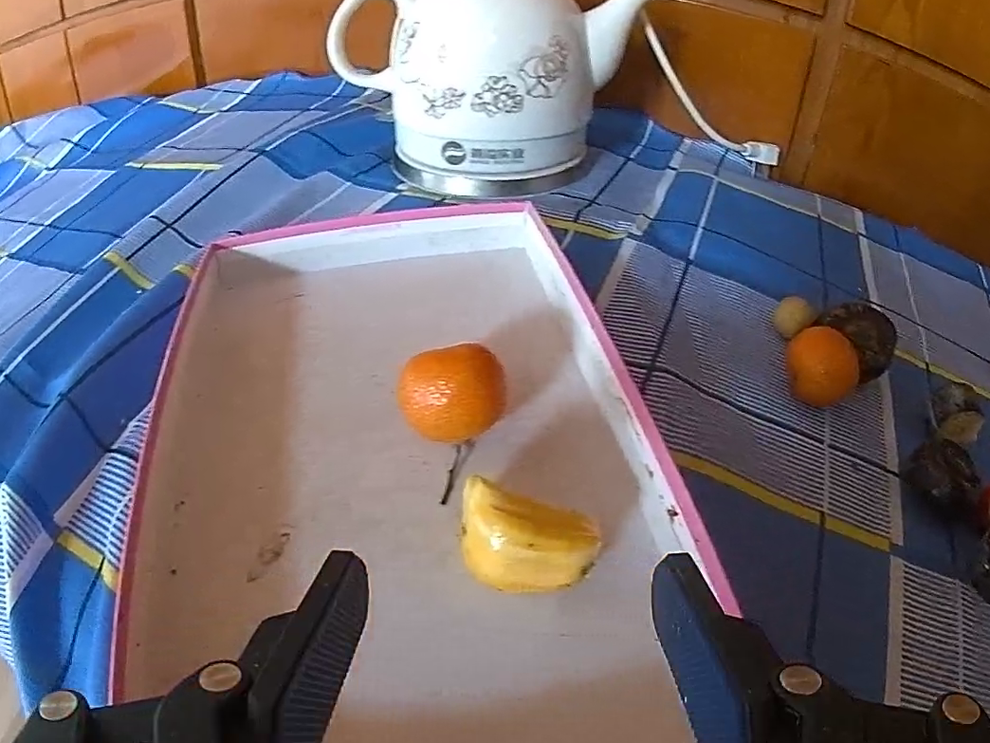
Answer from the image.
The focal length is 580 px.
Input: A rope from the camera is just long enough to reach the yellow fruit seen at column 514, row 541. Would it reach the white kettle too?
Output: no
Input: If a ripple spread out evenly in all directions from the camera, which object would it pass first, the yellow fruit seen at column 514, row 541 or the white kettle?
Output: the yellow fruit
